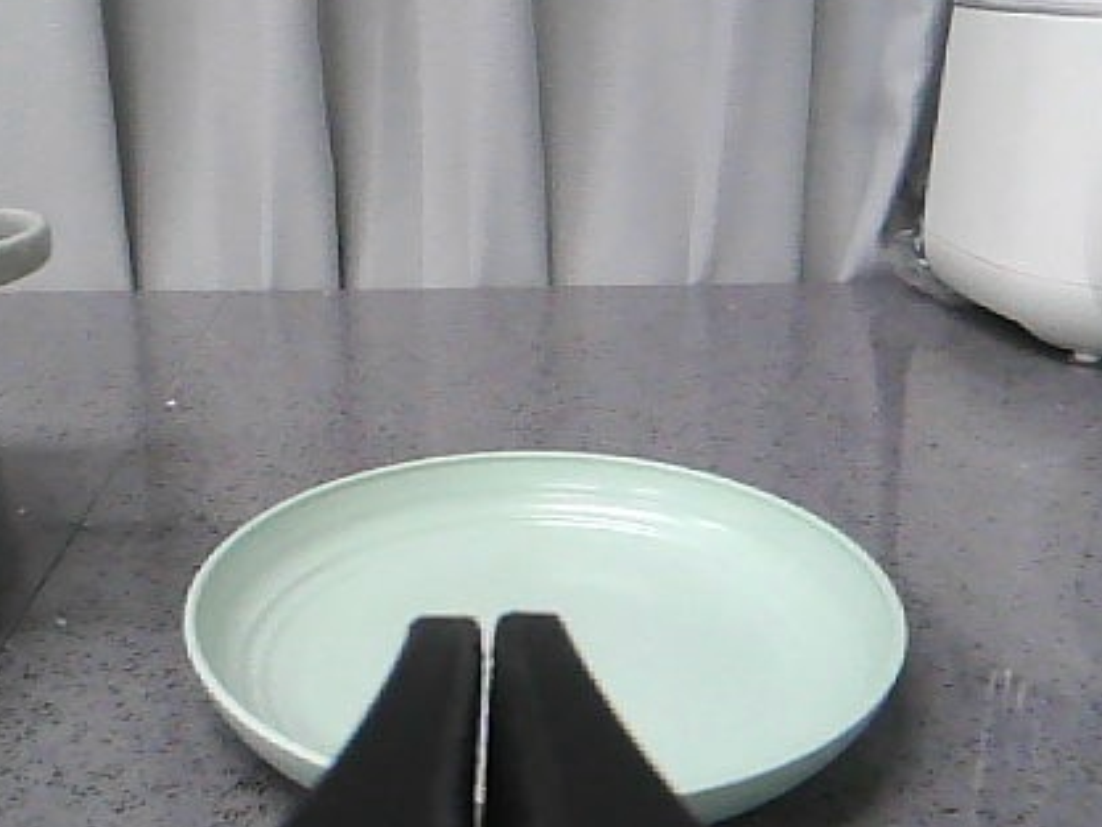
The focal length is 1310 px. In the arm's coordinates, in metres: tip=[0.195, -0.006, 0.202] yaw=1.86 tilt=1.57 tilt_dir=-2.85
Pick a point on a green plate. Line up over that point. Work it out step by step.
Green plate: pixel (701, 587)
Spot straight below the gripper: below the image
Error right in the image ≈ 0.071 m
Error up in the image ≈ 0.257 m
Image right, in the arm's axes = (cos(yaw), sin(yaw)) = (cos(1.86), sin(1.86)) = (-0.285, 0.958)
Image up, in the arm's axes = (-sin(yaw), cos(yaw)) = (-0.958, -0.285)
Move = error right × image right + error up × image up = 0.071 × (-0.285, 0.958) + 0.257 × (-0.958, -0.285) = (-0.266, -0.005) m
New position = tip + move = (0.195, -0.006) + (-0.266, -0.005) = (-0.071, -0.011) m
Length of the move = √((-0.266)² + (-0.005)²) = 0.266 m
Already lined up (within 0.02 m)? 0.266 ≥ 0.02, so no
